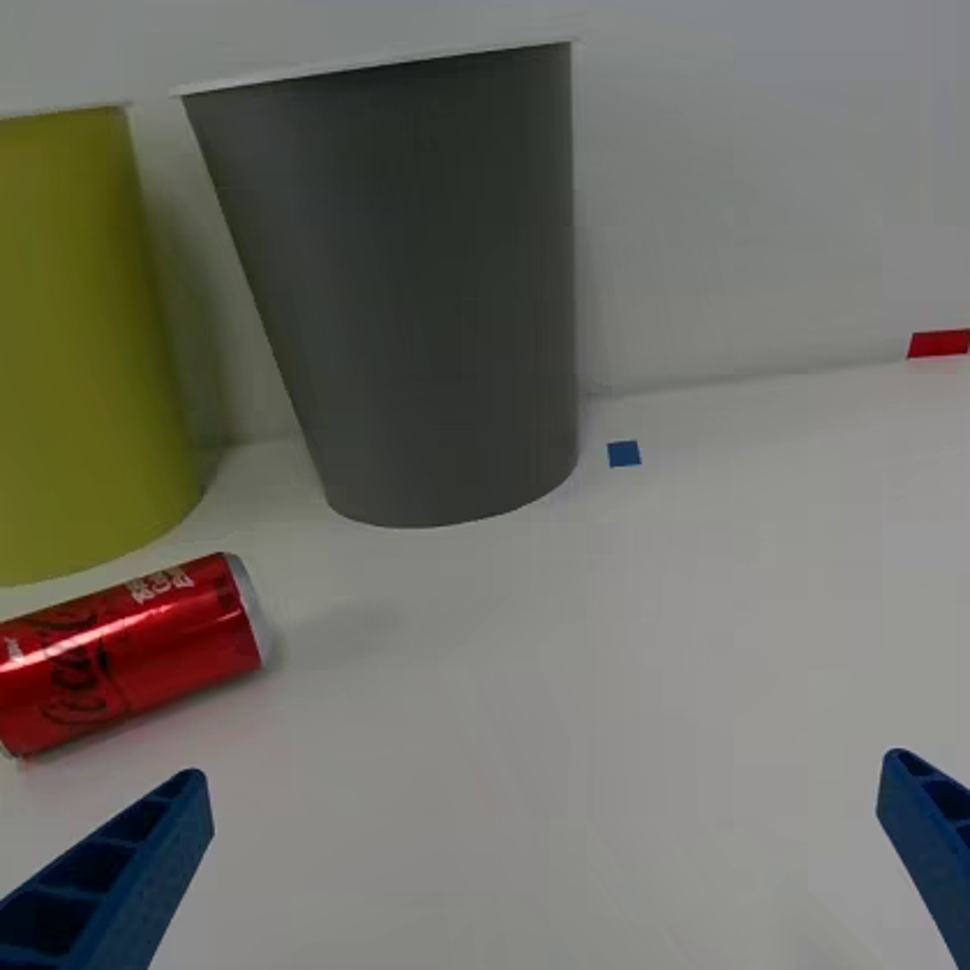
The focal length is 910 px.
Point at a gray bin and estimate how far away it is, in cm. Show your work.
Location: (426, 280)
Edge pixels: (374, 66), (429, 524)
Size in pixels = sqrt((429 - 374)**2 + (524 - 66)**2) = 461 px
Physical size ~ 22.5 cm
Depth = focal length * physical size / size in pixels = 910 * 22.5 / 461 = 44.4 cm
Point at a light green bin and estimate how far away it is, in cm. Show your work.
Location: (75, 340)
Edge pixels: (98, 109), (98, 564)
Size in pixels = 564 - 109 = 455 px
Physical size ~ 23.6 cm
Depth = focal length * physical size / size in pixels = 910 * 23.6 / 455 = 47.2 cm
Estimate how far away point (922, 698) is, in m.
0.327
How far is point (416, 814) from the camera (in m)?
0.305
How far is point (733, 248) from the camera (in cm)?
60.1
